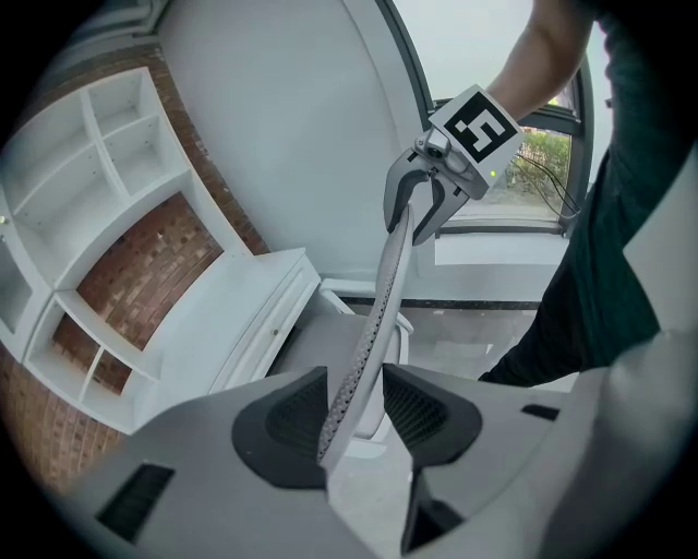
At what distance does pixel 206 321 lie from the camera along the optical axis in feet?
1.585

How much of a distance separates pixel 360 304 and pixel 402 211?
111.8 centimetres

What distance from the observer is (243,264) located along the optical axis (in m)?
0.710

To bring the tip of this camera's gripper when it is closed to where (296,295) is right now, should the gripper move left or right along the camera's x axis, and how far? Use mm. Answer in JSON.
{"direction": "left", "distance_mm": 203}

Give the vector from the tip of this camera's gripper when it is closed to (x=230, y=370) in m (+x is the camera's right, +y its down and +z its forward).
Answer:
(-0.324, 0.184, 0.236)

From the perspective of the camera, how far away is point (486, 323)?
0.832 metres

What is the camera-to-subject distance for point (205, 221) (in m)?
0.669

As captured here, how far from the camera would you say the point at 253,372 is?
1.334ft

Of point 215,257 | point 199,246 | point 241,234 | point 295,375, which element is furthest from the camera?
point 241,234

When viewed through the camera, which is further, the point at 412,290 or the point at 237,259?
the point at 412,290

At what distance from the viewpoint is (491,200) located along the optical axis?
743 mm

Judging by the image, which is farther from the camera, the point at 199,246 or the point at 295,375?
the point at 199,246

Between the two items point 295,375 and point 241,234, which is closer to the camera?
point 295,375

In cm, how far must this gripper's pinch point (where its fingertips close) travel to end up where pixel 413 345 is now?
96.6

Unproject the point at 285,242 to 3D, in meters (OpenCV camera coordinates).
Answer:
(-0.449, -0.266, 1.076)

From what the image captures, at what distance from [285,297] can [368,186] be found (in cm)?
55.5

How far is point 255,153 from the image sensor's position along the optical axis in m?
0.641

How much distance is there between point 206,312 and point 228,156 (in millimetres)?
871

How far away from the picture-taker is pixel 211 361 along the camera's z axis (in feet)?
1.136

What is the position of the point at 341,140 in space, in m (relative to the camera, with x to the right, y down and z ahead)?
(-0.032, -0.550, 0.523)

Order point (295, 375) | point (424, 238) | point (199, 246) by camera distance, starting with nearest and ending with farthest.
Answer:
point (295, 375) < point (424, 238) < point (199, 246)

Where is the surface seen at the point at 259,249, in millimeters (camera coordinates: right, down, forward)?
(-671, -235, 1109)

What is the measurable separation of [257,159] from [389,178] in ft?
2.851

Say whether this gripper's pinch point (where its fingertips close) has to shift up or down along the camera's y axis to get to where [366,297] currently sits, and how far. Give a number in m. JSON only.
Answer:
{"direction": "down", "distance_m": 0.067}

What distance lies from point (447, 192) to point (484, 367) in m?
0.999

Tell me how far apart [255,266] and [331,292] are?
1.162ft

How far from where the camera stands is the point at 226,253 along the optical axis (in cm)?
80.7
